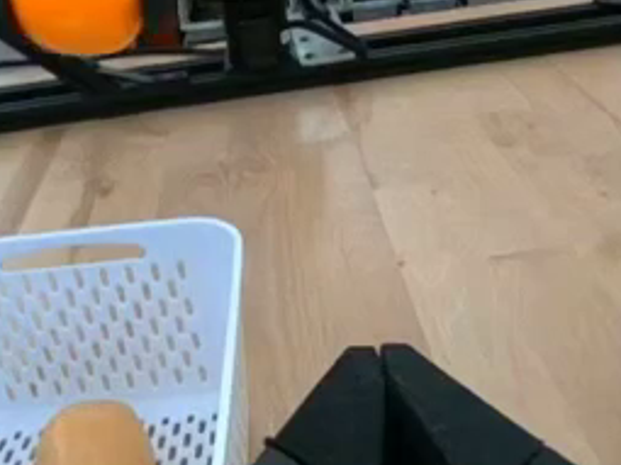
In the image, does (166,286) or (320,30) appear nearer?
(166,286)

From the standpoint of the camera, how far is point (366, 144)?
55.5 centimetres

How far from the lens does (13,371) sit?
13.26 inches

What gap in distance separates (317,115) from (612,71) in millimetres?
237

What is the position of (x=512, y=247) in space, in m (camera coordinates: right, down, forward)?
(0.107, 0.008, 0.420)

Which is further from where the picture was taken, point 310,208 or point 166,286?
point 310,208

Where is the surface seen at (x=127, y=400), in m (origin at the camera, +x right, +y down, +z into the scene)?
(-0.080, 0.074, 0.343)

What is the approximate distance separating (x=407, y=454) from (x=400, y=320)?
0.30m

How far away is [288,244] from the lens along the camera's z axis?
44.9 cm

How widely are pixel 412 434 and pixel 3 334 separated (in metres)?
0.29

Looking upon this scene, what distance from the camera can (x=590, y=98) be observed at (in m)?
0.58

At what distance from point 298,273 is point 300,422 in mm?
341

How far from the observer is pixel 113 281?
32.2cm

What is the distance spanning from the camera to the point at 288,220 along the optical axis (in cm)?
47.1

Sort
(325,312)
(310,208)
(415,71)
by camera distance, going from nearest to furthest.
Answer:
(325,312) → (310,208) → (415,71)

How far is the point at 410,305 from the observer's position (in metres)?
0.38

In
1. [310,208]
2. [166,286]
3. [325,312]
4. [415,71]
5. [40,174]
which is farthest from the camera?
[415,71]

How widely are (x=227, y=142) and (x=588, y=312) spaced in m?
0.31

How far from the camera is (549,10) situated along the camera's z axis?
28.70 inches

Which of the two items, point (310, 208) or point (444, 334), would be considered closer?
point (444, 334)

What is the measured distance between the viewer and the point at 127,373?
1.117ft

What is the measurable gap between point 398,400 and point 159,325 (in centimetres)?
25.6

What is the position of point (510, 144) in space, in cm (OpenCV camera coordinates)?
(13.3, -5.8, 52.9)
